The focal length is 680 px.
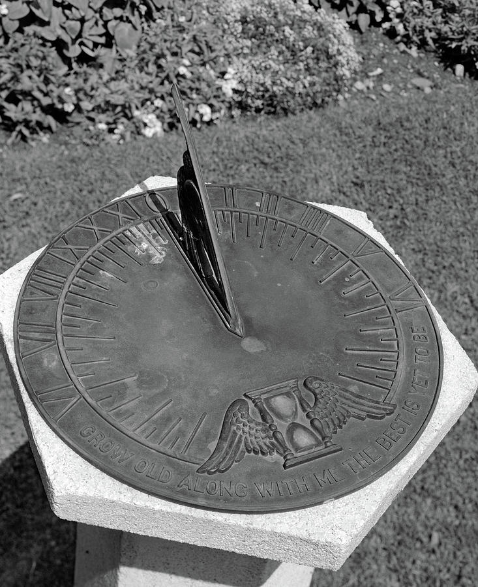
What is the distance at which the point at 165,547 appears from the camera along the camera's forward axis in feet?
6.78

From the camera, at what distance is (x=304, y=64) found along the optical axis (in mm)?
4574

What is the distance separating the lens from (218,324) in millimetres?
1999

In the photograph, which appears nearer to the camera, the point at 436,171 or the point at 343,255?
the point at 343,255

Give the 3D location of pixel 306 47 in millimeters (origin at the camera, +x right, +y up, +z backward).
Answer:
(463, 1678, -4652)

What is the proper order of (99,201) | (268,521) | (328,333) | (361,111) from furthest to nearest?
(361,111)
(99,201)
(328,333)
(268,521)

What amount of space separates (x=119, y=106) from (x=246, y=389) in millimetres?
2919

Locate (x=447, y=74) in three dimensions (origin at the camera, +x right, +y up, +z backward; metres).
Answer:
(1.59, 1.68, -5.20)

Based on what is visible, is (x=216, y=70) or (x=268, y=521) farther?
(x=216, y=70)

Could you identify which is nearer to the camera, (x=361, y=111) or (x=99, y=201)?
(x=99, y=201)

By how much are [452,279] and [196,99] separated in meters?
1.94

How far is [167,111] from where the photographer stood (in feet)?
14.2

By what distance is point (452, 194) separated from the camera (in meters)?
4.18

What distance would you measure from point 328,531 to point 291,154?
9.61ft

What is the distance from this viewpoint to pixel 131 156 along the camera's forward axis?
4066 mm

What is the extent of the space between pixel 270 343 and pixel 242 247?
0.42 m

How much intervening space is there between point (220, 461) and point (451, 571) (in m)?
1.70

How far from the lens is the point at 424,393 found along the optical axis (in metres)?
1.89

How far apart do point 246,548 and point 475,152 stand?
3.49 meters

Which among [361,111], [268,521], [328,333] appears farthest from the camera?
[361,111]

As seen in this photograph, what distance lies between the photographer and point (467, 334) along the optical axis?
140 inches

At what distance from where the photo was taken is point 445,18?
5.37 meters

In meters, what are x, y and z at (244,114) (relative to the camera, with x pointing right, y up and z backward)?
(0.04, 1.20, -4.57)
